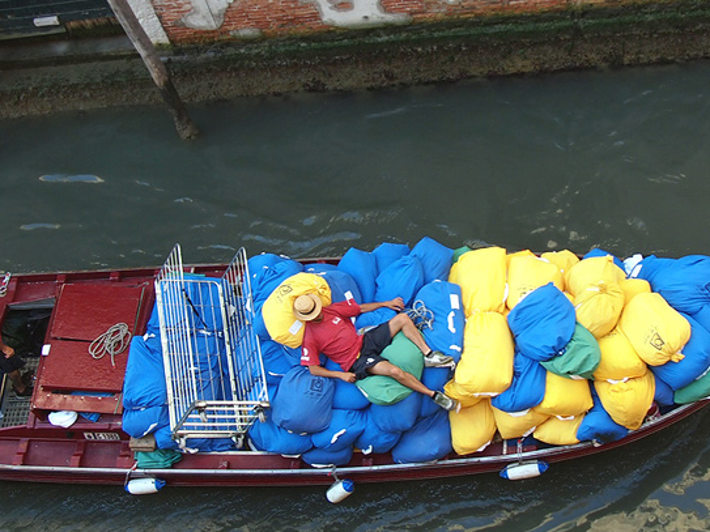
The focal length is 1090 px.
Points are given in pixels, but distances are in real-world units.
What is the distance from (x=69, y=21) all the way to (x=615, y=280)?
21.6 ft

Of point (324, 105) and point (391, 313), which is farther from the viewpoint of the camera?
point (324, 105)

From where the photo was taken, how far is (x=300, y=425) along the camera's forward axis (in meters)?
7.58

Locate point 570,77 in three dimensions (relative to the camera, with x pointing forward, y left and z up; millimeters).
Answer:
(10325, -2050, 1787)

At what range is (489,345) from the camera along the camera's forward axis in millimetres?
7393

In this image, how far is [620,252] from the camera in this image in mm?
9027

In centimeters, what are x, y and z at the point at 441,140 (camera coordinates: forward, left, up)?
(1014, -80, 116)

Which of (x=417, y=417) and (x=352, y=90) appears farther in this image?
(x=352, y=90)

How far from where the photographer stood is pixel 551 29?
402 inches

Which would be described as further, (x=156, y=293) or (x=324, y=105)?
(x=324, y=105)

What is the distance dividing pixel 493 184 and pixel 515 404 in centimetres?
285

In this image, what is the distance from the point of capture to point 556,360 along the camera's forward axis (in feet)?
23.9

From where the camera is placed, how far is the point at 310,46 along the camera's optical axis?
10.7 m

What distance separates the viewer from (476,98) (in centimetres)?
1038

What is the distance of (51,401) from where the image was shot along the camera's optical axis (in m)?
8.21

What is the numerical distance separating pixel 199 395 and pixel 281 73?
409 centimetres

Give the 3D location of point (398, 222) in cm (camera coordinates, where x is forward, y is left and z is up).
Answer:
(964, -38, 38)

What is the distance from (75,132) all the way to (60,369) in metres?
3.61

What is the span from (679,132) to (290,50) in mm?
3786

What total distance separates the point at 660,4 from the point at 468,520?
5119mm

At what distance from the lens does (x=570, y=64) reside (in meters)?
10.3
